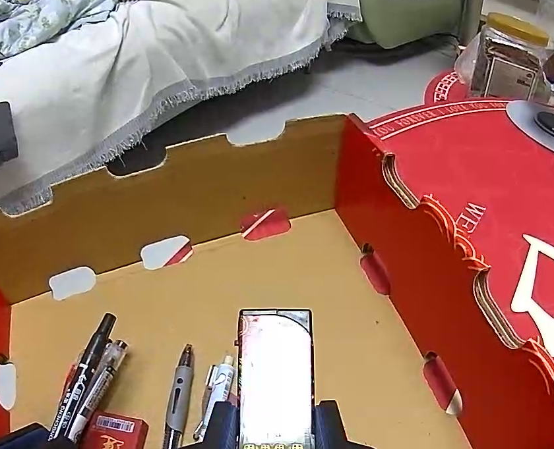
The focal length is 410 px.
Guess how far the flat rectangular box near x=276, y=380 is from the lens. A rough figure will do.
It's roughly 5 in from the lens.

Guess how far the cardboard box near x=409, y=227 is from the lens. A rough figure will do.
It's roughly 9 in from the lens.

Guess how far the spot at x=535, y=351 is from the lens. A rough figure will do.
It's roughly 6 in from the lens.

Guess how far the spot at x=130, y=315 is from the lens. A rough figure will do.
It's roughly 10 in from the lens.

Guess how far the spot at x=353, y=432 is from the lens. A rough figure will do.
It's roughly 8 in from the lens.

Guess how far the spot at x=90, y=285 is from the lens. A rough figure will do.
It's roughly 11 in from the lens.

